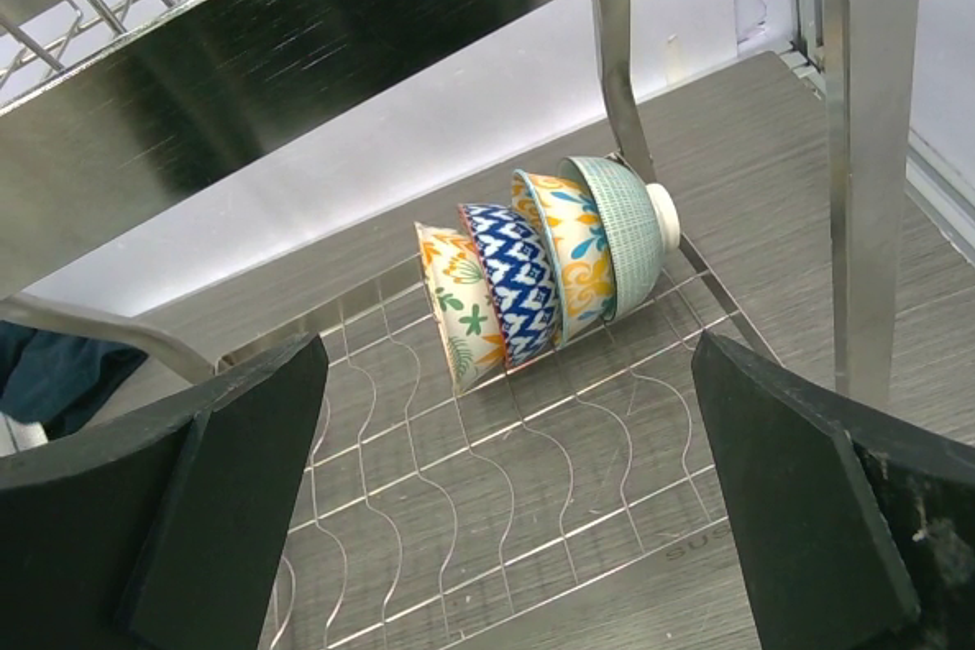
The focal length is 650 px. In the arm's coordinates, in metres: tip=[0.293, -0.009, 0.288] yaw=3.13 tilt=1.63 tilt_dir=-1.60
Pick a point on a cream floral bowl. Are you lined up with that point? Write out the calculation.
Cream floral bowl: at (462, 304)
Going straight down, the gripper lands at: (708, 642)
Gap right in the image ≈ -0.091 m
Gap up in the image ≈ 0.159 m
Image right, in the arm's axes = (cos(yaw), sin(yaw)) = (cos(3.13), sin(3.13)) = (-1.000, 0.012)
Image up, in the arm's axes = (-sin(yaw), cos(yaw)) = (-0.012, -1.000)
Move = gap right × image right + gap up × image up = -0.091 × (-1.000, 0.012) + 0.159 × (-0.012, -1.000) = (0.089, -0.160) m
Goal = tip + move = (0.293, -0.009) + (0.089, -0.160) = (0.382, -0.169) m
Length of the move = √(0.089² + (-0.160)²) = 0.183 m
Lined up (within 0.02 m)? 0.183 ≥ 0.02, so no
